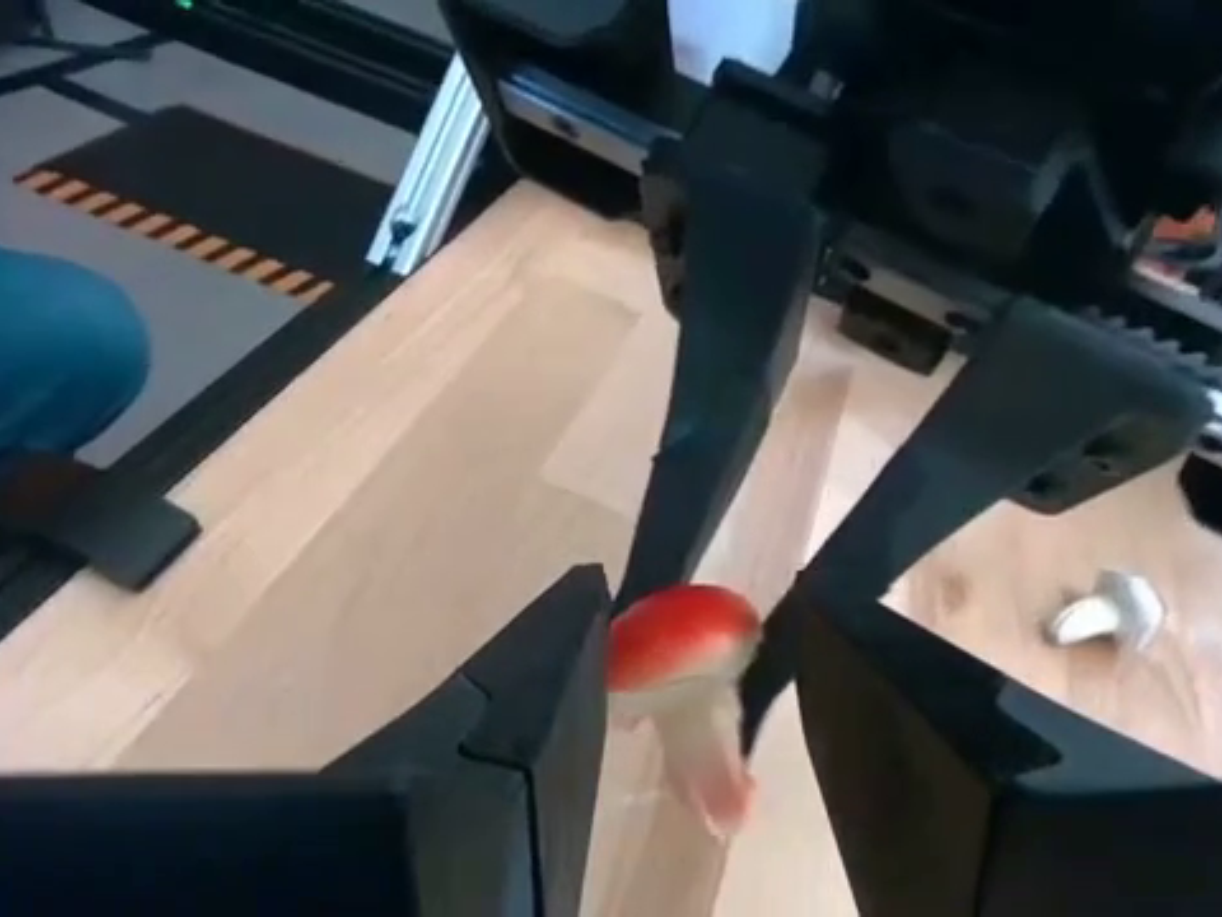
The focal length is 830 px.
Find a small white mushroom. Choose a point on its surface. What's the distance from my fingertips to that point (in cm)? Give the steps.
Where the fingertips would meet: pixel (711, 606), depth ≈ 10.9 cm
Small white mushroom: pixel (1118, 612), depth ≈ 27.4 cm
Forward = object depth − fingertip depth = 27.4 − 10.9 = 16.5 cm
Right of the fingertips ≈ 15.3 cm
Down from the fingertips ≈ 3.1 cm
Total distance = √(forward² + right² + down²) = √(16.5² + 15.3² + 3.1²) = 22.7 cm
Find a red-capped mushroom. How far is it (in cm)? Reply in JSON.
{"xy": [683, 638], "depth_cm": 11.2}
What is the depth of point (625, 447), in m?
0.296
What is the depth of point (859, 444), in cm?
32.8
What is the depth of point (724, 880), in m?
0.199
